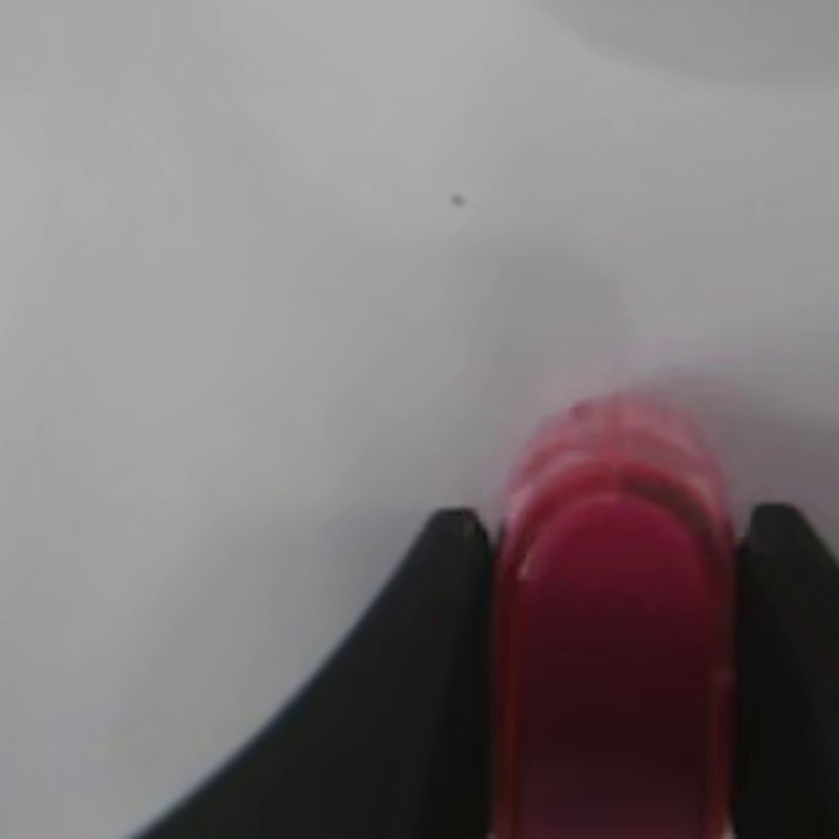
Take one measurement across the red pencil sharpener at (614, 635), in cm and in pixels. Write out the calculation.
True span ≈ 1.9 cm
Edge pixels: (495, 635), (732, 635)
Span in pixels = 732 - 495 = 237 px
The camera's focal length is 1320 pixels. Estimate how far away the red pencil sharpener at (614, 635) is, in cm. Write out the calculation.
Distance = focal length · true span / span in pixels = 1320 · 1.9 / 237 = 10.6 cm
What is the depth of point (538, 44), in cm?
13.2
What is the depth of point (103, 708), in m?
0.135
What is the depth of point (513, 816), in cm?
10.6
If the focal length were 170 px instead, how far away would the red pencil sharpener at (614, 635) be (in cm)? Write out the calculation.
Distance = focal length · true span / span in pixels = 170 · 1.9 / 237 = 1.4 cm
